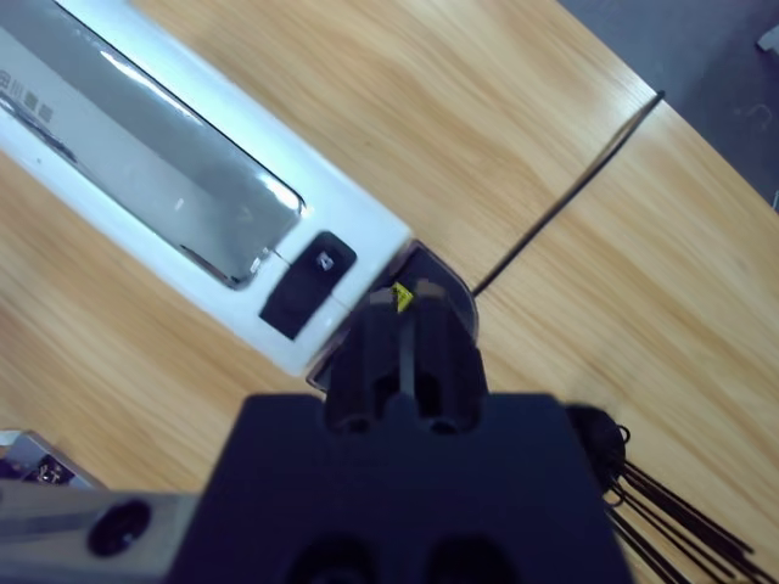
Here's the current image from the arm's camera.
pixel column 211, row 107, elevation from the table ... 0.210 meters
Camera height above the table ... 0.376 meters
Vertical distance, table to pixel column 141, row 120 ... 0.215 meters
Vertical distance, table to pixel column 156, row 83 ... 0.212 meters
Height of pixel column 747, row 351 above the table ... 0.000 meters
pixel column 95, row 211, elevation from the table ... 0.211 meters
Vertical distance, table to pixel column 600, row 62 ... 0.000 meters
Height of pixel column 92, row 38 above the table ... 0.212 meters
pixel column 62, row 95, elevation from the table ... 0.215 meters
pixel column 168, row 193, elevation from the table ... 0.216 meters
